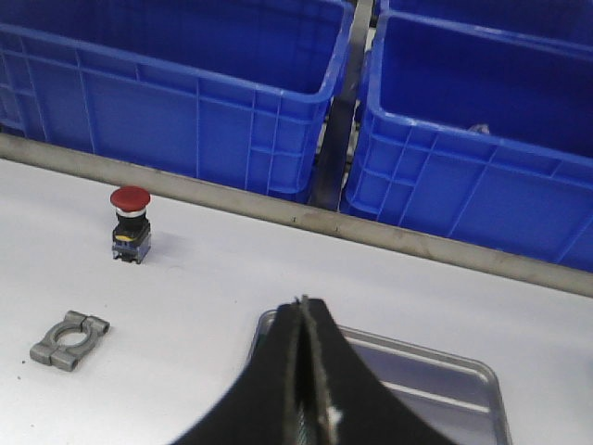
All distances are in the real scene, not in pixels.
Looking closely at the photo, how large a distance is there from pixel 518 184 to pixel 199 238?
0.372 metres

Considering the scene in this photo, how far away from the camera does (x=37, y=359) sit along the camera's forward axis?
0.379 meters

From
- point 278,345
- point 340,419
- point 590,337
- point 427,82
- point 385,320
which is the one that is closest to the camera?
point 340,419

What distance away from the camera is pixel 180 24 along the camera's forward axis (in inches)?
30.66

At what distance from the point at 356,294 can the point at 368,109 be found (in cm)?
20.6

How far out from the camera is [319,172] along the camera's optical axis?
0.642 m

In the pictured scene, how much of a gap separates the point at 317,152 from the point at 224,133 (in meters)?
0.182

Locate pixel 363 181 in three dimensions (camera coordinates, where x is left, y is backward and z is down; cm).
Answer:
(-8.6, -55.8, -3.7)

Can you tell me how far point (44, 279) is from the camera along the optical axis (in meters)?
0.457

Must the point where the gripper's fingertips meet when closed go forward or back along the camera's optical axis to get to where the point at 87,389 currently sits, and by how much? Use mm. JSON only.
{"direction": "forward", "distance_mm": 254}

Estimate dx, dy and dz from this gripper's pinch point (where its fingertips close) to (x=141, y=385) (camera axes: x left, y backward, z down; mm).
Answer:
(130, -266, 112)

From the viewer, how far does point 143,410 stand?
0.365 meters

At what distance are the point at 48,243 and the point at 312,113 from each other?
0.321 m

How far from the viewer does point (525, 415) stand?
422 mm

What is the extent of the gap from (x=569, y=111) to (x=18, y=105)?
820mm

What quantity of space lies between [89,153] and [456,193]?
1.515 feet

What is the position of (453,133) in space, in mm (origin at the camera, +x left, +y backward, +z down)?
(-169, -486, -83)

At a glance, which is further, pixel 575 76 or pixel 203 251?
pixel 575 76

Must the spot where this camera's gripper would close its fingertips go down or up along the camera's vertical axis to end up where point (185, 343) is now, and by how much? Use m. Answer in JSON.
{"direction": "down", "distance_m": 0.090}

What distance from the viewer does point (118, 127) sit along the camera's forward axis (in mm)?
568

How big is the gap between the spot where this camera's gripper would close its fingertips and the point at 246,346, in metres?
0.334

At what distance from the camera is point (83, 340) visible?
39.4 centimetres

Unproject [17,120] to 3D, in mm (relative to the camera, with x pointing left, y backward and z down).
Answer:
(355, -591, -118)

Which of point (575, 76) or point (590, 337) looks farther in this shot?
point (575, 76)

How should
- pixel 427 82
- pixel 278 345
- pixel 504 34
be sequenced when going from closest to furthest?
1. pixel 278 345
2. pixel 504 34
3. pixel 427 82

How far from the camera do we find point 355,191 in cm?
57.4

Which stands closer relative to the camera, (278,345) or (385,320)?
(278,345)
